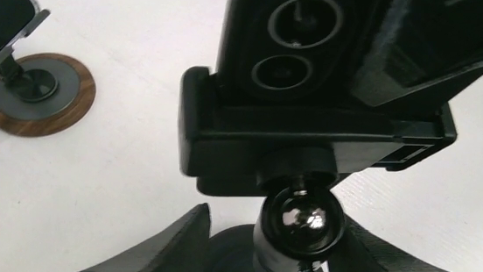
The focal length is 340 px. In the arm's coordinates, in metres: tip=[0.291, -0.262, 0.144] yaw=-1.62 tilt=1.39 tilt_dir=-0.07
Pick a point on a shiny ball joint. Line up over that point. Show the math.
Shiny ball joint: at (302, 215)
Going straight down, the gripper lands at: (265, 212)
Error right in the picture ≈ 0.005 m
Error up in the picture ≈ -0.022 m
Picture right, in the arm's axes = (cos(yaw), sin(yaw)) = (cos(-1.62), sin(-1.62)) = (-0.049, -0.999)
Picture up, in the arm's axes = (-sin(yaw), cos(yaw)) = (0.999, -0.049)
Move = error right × picture right + error up × picture up = 0.005 × (-0.049, -0.999) + (-0.022) × (0.999, -0.049) = (-0.022, -0.004) m
Target = tip + move = (0.291, -0.262) + (-0.022, -0.004) = (0.269, -0.266) m
Length of the move = √((-0.022)² + (-0.004)²) = 0.022 m
Lined up before the move (within 0.02 m)? 0.022 ≥ 0.02, so no
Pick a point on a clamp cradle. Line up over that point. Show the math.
Clamp cradle: at (248, 146)
Going straight down, the gripper lands at: (265, 212)
Error right in the picture ≈ -0.011 m
Error up in the picture ≈ -0.009 m, after correcting for the viewing angle (in raw pixels, the point is above the landing spot)
Picture right, in the arm's axes = (cos(yaw), sin(yaw)) = (cos(-1.62), sin(-1.62)) = (-0.049, -0.999)
Picture up, in the arm's axes = (-sin(yaw), cos(yaw)) = (0.999, -0.049)
Move = error right × picture right + error up × picture up = -0.011 × (-0.049, -0.999) + (-0.009) × (0.999, -0.049) = (-0.008, 0.011) m
Target = tip + move = (0.291, -0.262) + (-0.008, 0.011) = (0.283, -0.251) m
Length of the move = √((-0.008)² + 0.011²) = 0.014 m
Lined up before the move (within 0.02 m)? 0.014 < 0.02, so yes
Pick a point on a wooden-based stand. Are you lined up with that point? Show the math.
Wooden-based stand: at (41, 96)
Going straight down, the gripper lands at: (265, 212)
Error right in the picture ≈ -0.186 m
Error up in the picture ≈ 0.145 m
Picture right, in the arm's axes = (cos(yaw), sin(yaw)) = (cos(-1.62), sin(-1.62)) = (-0.049, -0.999)
Picture up, in the arm's axes = (-sin(yaw), cos(yaw)) = (0.999, -0.049)
Move = error right × picture right + error up × picture up = -0.186 × (-0.049, -0.999) + 0.145 × (0.999, -0.049) = (0.154, 0.179) m
Target = tip + move = (0.291, -0.262) + (0.154, 0.179) = (0.445, -0.083) m
Length of the move = √(0.154² + 0.179²) = 0.236 m
Lined up (within 0.02 m)? 0.236 ≥ 0.02, so no
